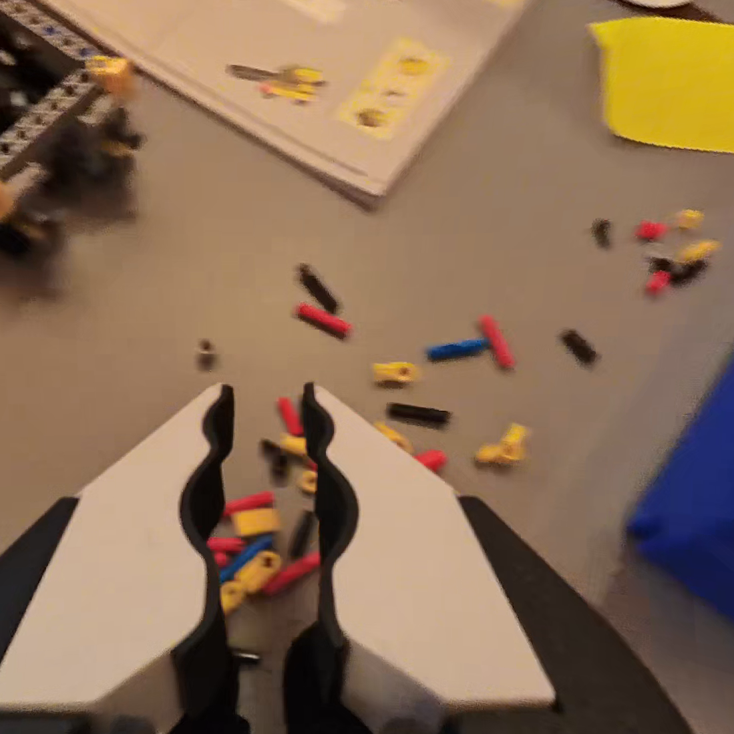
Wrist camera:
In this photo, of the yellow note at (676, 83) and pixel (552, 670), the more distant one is the yellow note at (676, 83).
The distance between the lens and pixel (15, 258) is 21 centimetres.
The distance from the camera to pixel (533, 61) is 31 centimetres.
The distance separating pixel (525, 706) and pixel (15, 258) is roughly 23 centimetres.
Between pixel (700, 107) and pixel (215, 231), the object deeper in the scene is pixel (700, 107).
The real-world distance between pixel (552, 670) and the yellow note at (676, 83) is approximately 33 centimetres.
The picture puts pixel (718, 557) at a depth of 17 centimetres.
